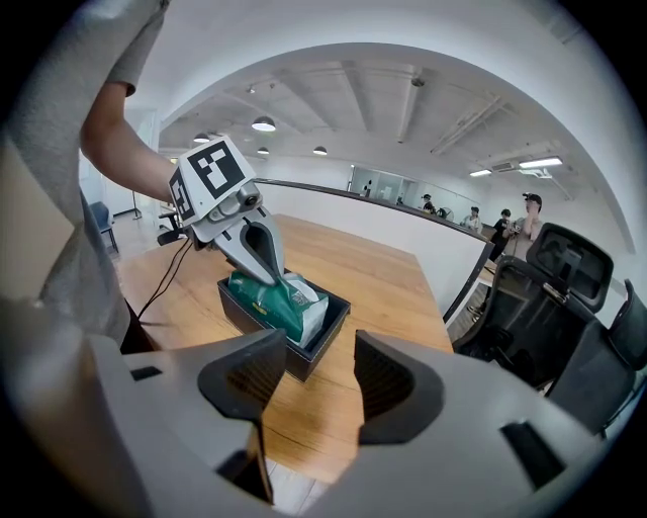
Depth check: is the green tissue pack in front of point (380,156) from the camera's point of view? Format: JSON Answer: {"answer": true}
